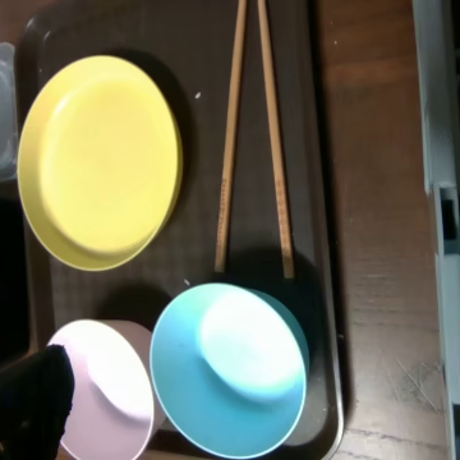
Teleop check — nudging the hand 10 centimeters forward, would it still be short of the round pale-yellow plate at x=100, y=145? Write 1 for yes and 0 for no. 1
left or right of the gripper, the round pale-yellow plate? Left!
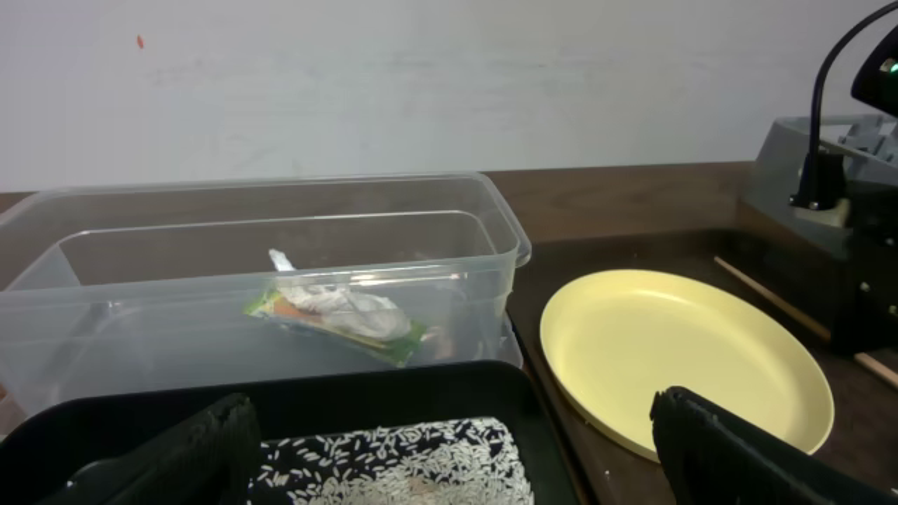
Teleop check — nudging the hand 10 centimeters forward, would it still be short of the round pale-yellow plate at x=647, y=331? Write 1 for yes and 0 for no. 1
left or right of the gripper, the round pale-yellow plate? Right!
